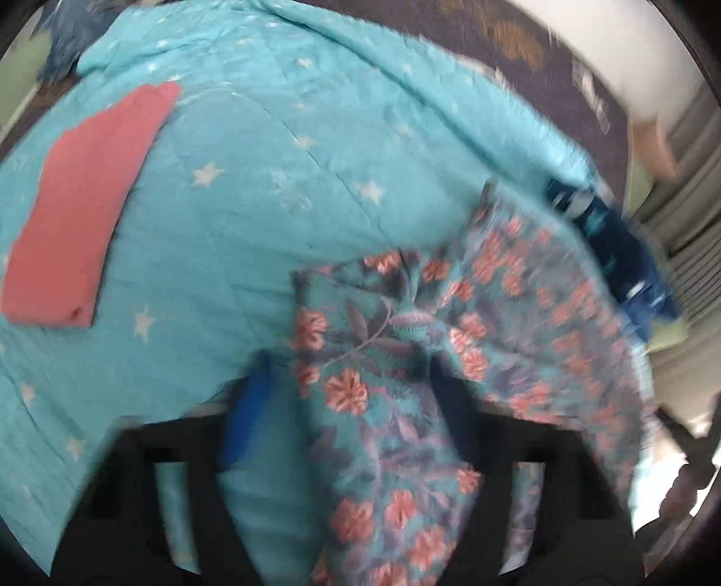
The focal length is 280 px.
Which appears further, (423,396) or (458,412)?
(423,396)

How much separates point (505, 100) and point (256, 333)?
0.67m

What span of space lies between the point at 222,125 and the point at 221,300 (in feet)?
0.61

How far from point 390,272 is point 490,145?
46.4 centimetres

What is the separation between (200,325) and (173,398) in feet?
0.13

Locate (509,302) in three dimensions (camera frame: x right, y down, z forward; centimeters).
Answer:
(11.1, 1.2, 16.9)

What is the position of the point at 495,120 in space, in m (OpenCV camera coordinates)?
(0.297, -0.335, 0.431)

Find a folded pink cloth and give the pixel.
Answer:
(85, 203)

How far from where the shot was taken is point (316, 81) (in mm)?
357

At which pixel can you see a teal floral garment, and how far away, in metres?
[383,383], 0.103 metres

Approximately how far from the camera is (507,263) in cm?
18.7

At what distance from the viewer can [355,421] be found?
0.09 metres

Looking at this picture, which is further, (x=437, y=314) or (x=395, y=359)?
(x=437, y=314)

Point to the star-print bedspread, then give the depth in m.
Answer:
(270, 157), 0.190 m

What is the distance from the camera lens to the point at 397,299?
0.12 meters

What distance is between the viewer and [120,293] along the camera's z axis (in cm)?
13.8

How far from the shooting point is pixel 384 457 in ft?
0.30

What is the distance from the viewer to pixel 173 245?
152mm

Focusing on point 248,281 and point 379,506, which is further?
point 248,281

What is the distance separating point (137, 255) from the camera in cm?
15.0
